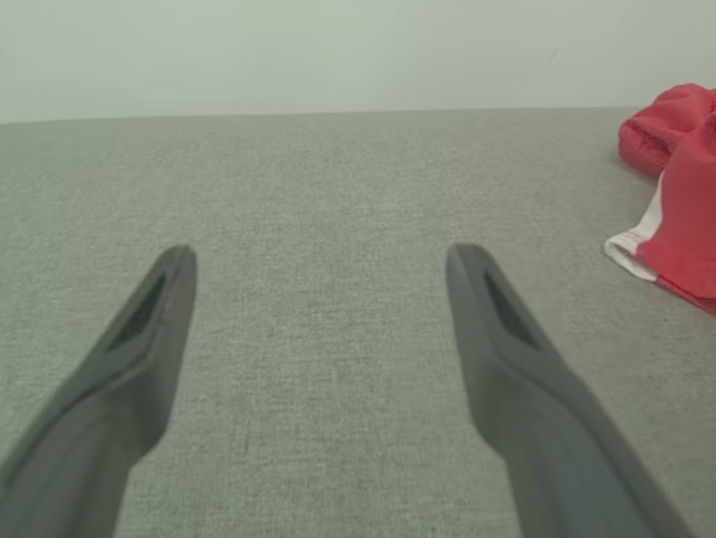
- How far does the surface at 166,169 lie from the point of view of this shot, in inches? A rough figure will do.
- 15 inches
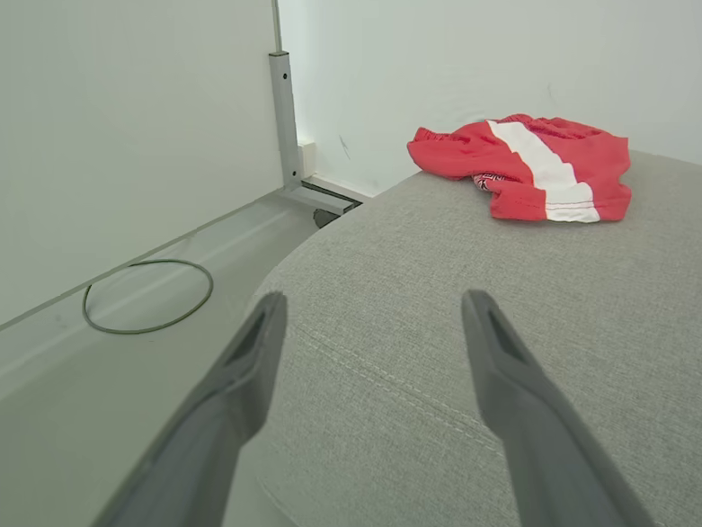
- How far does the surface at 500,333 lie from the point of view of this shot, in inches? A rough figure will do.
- 4 inches
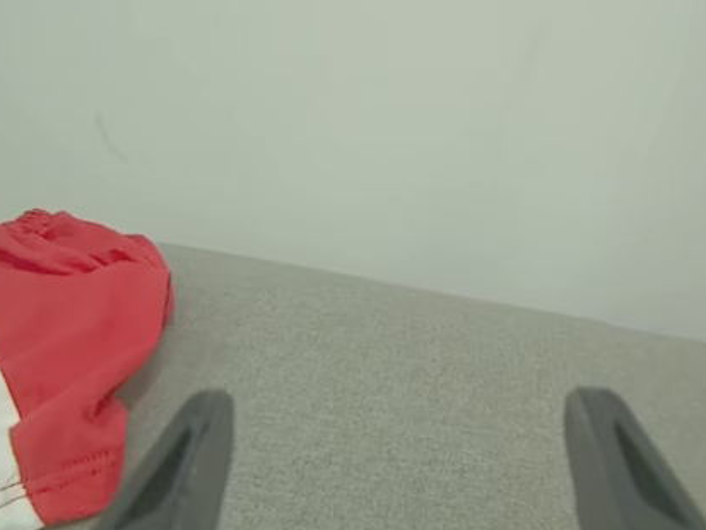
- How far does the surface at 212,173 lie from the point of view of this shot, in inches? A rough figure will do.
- 26 inches
